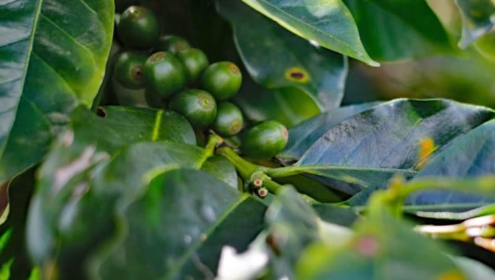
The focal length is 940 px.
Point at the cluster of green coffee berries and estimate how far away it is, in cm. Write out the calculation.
Pixel: (184, 75)
Edge pixels: (117, 29), (279, 152)
Span in the image = sqrt((279 - 117)^2 + (152 - 29)^2) = 203 px
Physical span ≈ 6.6 cm
Depth = focal length * physical span / span in the image = 940 * 6.6 / 203 = 30.6 cm
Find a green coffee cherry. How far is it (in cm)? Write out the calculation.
Pixel: (264, 140)
Edge pixels: (241, 150), (286, 130)
Span in the image = sqrt((286 - 241)^2 + (150 - 130)^2) = 49 px
Physical span ≈ 1.6 cm
Depth = focal length * physical span / span in the image = 940 * 1.6 / 49 = 30.7 cm
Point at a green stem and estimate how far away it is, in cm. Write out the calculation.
Pixel: (249, 170)
Edge pixels: (218, 148), (279, 189)
Span in the image = sqrt((279 - 218)^2 + (189 - 148)^2) = 73 px
Physical span ≈ 2.2 cm
Depth = focal length * physical span / span in the image = 940 * 2.2 / 73 = 28.3 cm
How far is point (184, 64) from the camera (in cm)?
30.6
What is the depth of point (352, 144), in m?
0.29
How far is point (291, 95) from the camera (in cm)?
37.1
